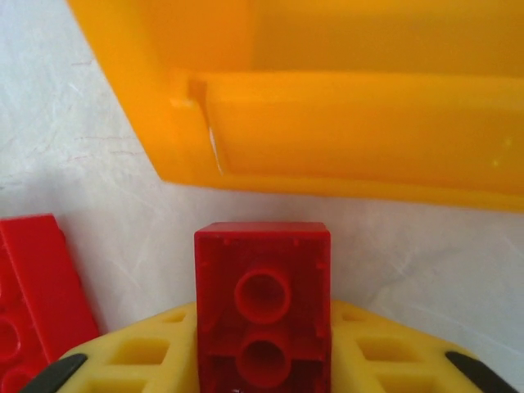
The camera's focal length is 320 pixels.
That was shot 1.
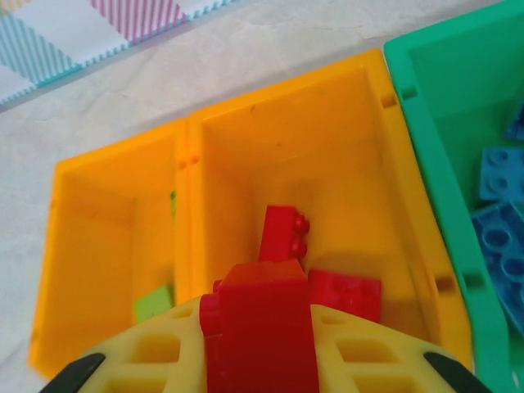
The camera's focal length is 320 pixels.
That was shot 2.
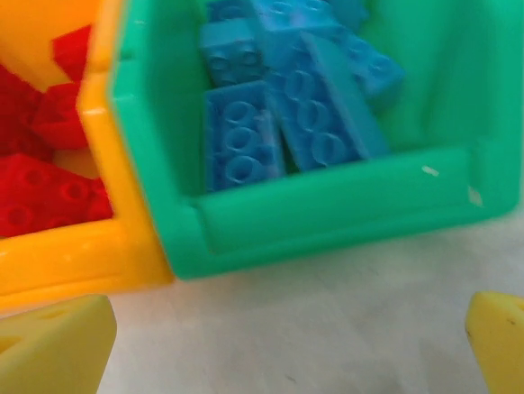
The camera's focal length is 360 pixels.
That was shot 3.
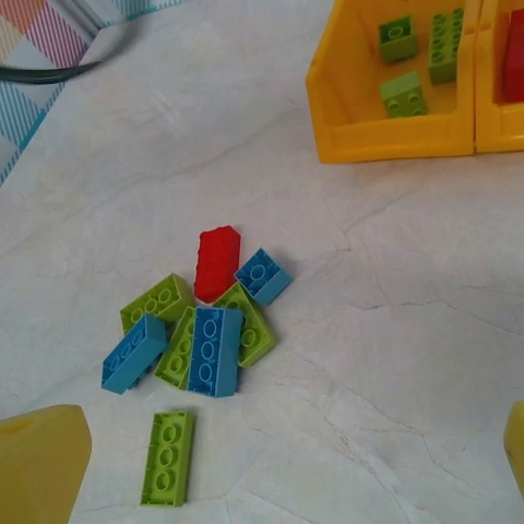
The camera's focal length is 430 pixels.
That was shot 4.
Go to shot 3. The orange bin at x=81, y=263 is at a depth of 12.4 cm.
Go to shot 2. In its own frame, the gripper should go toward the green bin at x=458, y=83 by 11.4 cm right and 5.1 cm up.
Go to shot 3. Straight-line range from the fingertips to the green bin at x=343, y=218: 3.8 cm.
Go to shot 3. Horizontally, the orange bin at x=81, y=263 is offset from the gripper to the left.
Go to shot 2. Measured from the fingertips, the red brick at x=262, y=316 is 3.7 cm away.
